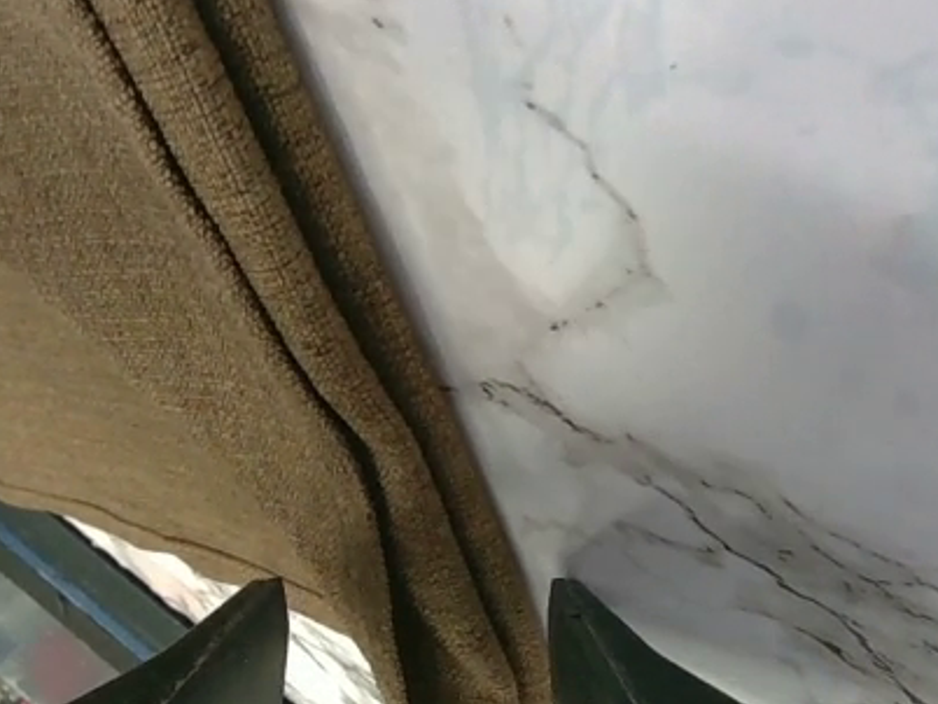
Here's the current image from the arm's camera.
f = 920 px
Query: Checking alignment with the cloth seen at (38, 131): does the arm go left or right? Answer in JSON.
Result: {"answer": "left"}
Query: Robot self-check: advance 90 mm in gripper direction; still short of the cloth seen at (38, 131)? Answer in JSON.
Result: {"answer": false}
